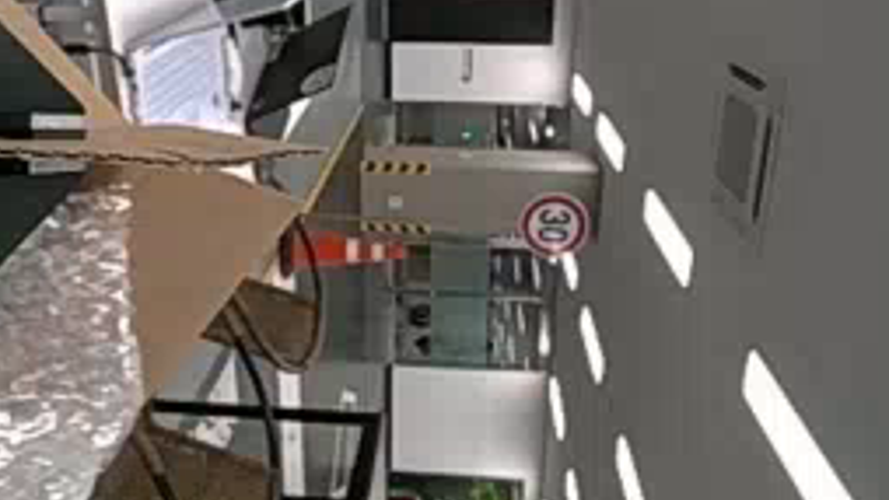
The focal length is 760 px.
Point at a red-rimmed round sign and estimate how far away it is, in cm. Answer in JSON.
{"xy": [554, 215], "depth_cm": 526.5}
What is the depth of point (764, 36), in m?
3.89
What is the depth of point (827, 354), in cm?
314.6
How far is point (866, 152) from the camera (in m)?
2.90
